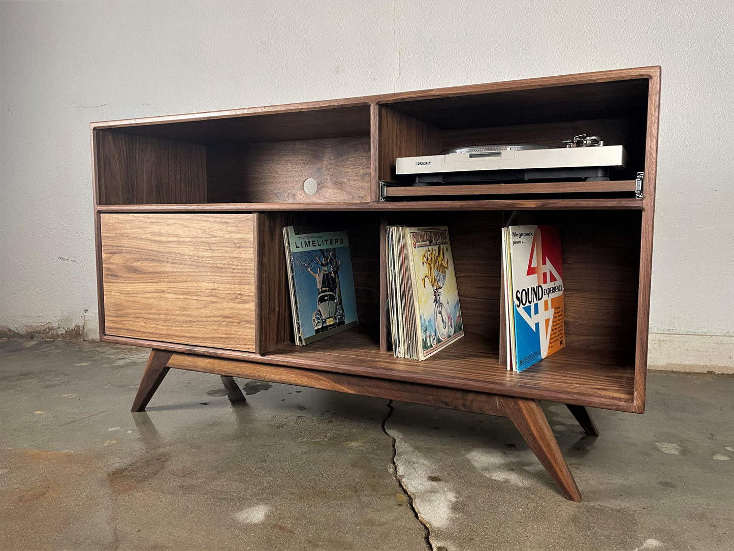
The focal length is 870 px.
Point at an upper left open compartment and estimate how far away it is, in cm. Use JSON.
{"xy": [237, 158], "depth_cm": 234.6}
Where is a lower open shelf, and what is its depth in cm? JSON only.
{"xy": [477, 369], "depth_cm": 177.7}
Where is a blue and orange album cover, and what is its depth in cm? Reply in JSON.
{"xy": [534, 293], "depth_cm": 183.4}
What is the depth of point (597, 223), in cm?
195.8
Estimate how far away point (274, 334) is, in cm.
194.9
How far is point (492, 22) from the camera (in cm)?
257.0
